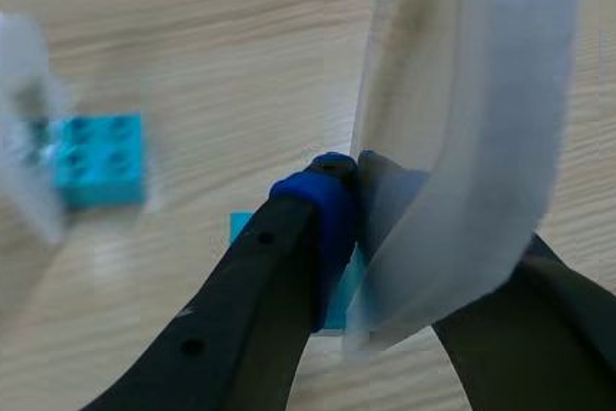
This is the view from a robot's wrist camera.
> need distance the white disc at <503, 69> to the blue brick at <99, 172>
About 20.7 centimeters.
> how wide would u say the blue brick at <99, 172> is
About 3.5 centimeters.
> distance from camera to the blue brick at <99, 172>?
The depth is 22.8 centimeters.
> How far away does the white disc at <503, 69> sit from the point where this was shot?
Maybe 5.2 centimeters.
